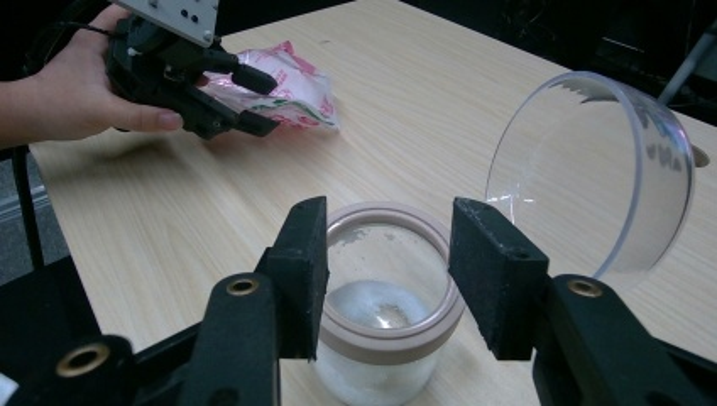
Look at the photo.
### Depth reading at the surface at 394,323?
approximately 17.9 cm

### Depth reading at the surface at 558,139?
approximately 14.6 cm

### Depth reading at the surface at 235,266?
approximately 27.3 cm

### Depth reading at the surface at 543,53?
approximately 180.7 cm

